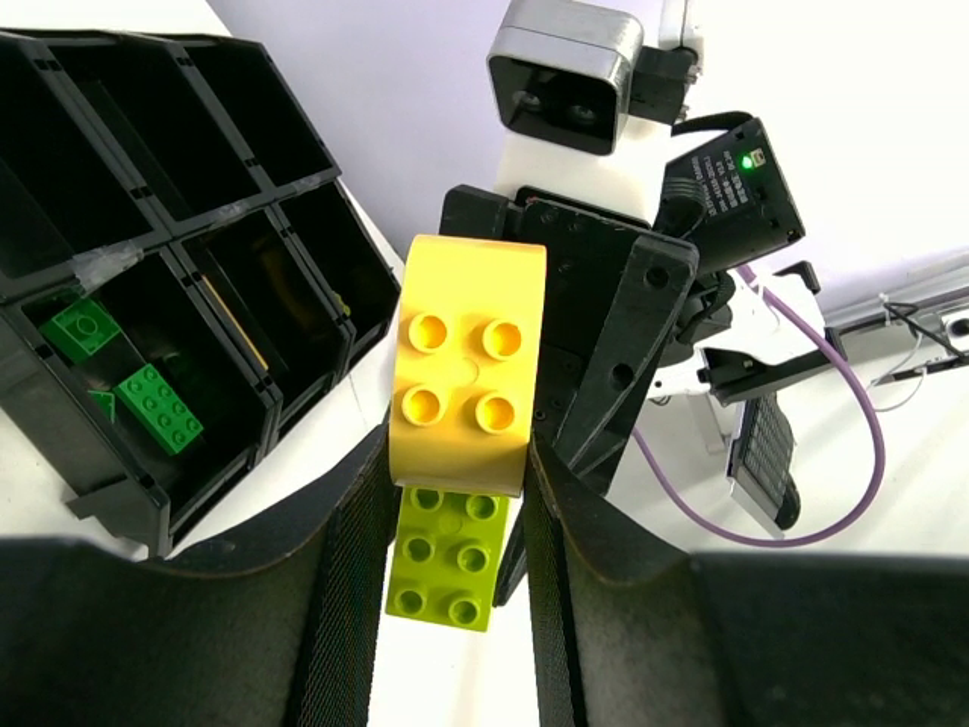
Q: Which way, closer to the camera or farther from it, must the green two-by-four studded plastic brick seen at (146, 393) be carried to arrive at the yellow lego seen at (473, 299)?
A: closer
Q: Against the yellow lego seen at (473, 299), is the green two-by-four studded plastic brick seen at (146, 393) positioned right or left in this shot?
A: left
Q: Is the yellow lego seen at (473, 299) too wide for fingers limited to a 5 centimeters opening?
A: no
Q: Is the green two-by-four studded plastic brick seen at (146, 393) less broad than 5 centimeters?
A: yes
